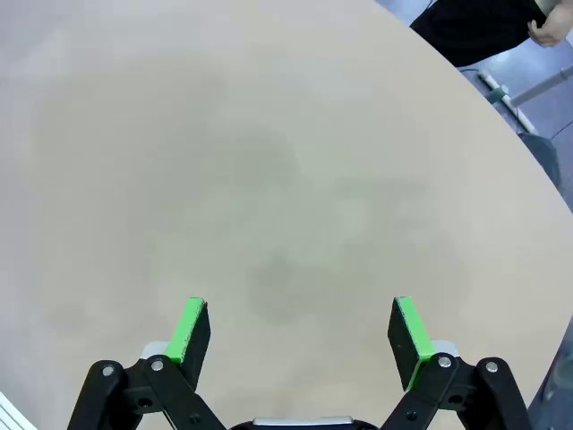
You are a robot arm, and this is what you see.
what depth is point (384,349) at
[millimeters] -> About 268mm.
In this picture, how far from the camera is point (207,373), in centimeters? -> About 24.1cm.
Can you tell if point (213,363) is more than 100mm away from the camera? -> Yes.
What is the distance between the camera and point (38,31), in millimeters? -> About 244mm.
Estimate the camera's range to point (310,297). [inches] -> About 10.3in.
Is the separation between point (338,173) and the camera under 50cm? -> Yes.
